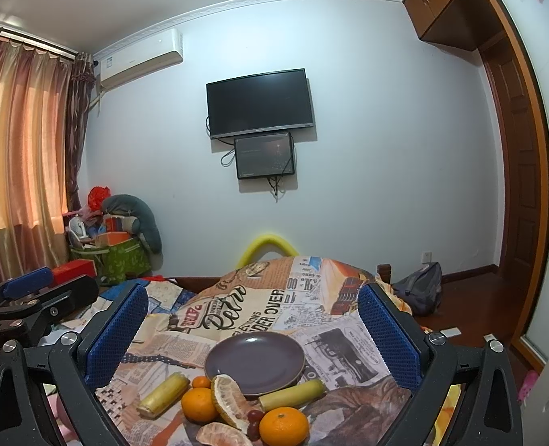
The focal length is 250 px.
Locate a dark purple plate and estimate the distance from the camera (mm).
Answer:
(256, 362), 441 mm

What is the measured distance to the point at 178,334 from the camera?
1.725ft

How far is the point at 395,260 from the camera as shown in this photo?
5.725ft

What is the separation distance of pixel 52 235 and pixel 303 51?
7.778 ft

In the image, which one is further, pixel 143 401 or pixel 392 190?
pixel 392 190

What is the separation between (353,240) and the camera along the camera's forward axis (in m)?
1.747

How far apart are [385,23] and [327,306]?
2.143 meters

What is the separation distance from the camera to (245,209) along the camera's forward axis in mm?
1778

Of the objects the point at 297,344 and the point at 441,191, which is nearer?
the point at 297,344

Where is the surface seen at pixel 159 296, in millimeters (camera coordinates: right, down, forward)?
(-562, 370, 1108)

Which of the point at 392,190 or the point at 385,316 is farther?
the point at 392,190

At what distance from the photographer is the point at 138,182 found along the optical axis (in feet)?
5.968

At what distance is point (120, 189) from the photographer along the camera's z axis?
1843mm

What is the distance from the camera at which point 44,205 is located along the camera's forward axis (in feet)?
4.224

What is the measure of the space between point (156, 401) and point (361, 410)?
0.327m

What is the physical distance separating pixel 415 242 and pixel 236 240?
54.38 inches

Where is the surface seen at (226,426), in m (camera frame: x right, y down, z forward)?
(-0.058, 0.286, 0.257)

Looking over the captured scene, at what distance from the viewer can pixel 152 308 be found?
1010 millimetres
